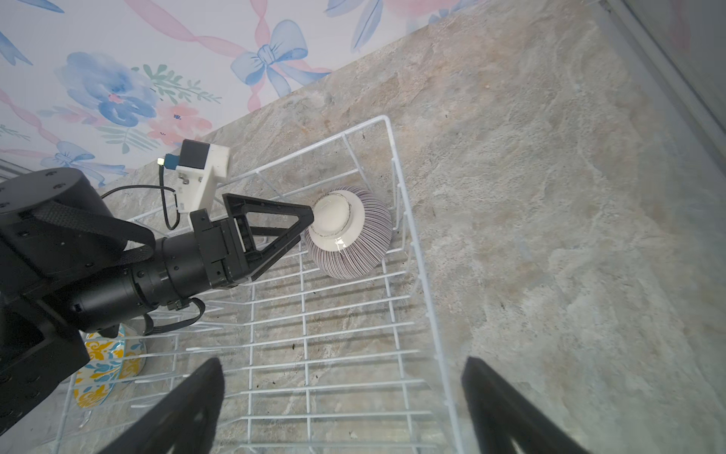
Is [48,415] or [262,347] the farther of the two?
[48,415]

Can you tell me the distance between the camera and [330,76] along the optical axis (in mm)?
471

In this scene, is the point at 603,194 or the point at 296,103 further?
the point at 296,103

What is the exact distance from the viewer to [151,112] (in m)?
0.517

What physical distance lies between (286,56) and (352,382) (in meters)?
0.484

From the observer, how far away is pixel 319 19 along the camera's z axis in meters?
0.399

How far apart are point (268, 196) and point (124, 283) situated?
0.254 meters

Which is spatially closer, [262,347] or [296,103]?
[262,347]

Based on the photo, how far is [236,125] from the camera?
21.18 inches

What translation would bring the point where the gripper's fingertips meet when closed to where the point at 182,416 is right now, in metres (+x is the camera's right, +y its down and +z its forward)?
(-0.043, -0.001, -0.024)

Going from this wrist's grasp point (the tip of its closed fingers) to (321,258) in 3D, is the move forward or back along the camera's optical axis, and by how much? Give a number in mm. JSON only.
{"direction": "forward", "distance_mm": 196}

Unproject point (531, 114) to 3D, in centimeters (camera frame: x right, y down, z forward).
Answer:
(22.9, -12.8, 30.9)

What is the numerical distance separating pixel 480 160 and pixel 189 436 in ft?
1.154

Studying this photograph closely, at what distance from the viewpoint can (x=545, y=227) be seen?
26.9 cm

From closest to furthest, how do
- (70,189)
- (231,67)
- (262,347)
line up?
(70,189)
(262,347)
(231,67)

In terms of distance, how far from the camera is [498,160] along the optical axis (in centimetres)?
30.8

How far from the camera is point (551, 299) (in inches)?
9.79

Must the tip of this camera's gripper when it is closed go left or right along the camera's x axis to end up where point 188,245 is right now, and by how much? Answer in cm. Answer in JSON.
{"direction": "left", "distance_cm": 13.9}

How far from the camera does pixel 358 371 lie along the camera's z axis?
0.298 metres

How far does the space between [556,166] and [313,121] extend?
355 mm

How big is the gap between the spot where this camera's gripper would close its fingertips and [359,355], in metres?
0.229

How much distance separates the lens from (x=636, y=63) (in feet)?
0.935

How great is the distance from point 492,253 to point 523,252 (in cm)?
2.8

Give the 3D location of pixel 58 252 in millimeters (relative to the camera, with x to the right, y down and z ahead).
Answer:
(-192, 16, 172)

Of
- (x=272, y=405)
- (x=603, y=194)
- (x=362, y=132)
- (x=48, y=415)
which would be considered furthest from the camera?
(x=48, y=415)

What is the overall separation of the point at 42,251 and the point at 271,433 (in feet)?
0.954

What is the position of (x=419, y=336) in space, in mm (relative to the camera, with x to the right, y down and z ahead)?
(85, 115, 284)
